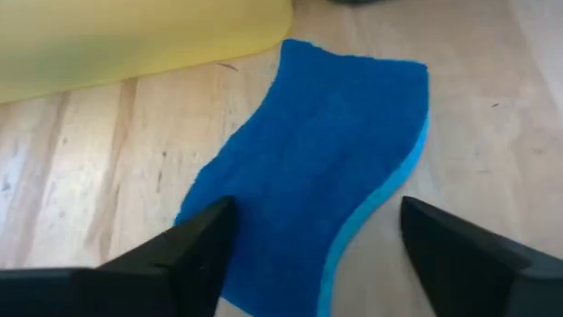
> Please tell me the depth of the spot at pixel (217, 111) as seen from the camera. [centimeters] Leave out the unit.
12.3
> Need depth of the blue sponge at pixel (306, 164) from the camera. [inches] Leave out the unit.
3.9
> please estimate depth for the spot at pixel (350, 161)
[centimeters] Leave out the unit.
9.5
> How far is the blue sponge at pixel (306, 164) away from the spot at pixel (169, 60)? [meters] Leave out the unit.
0.084
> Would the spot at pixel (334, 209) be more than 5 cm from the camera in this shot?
Yes.
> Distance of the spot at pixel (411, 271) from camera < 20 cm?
Yes.
